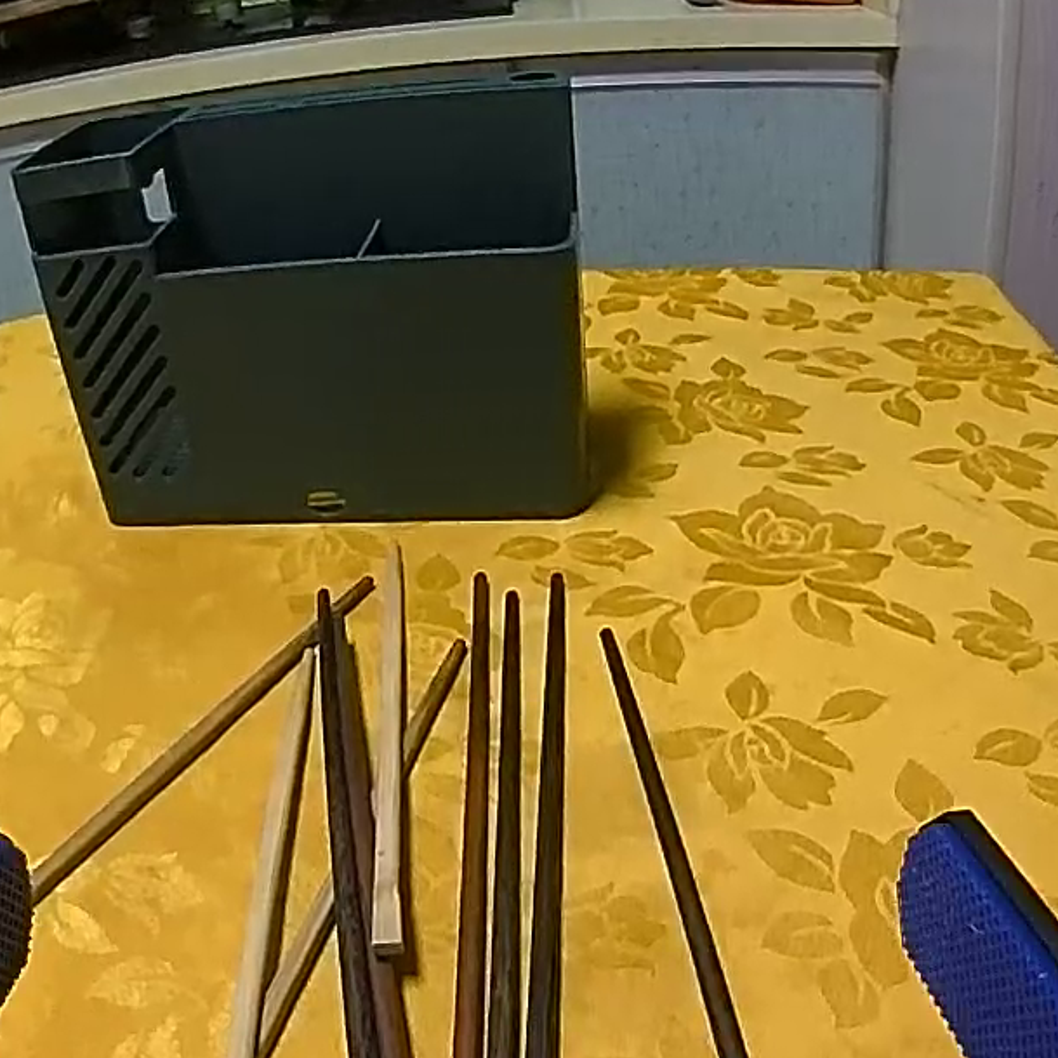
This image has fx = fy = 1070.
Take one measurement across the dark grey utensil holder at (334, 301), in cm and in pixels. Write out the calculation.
Actual span: about 17.1 cm
Edge pixels: (291, 97), (314, 522)
Span in the image = sqrt((314 - 291)^2 + (522 - 97)^2) = 426 px
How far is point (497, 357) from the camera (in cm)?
38.7
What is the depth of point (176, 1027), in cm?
24.8
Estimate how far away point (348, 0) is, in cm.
117.9
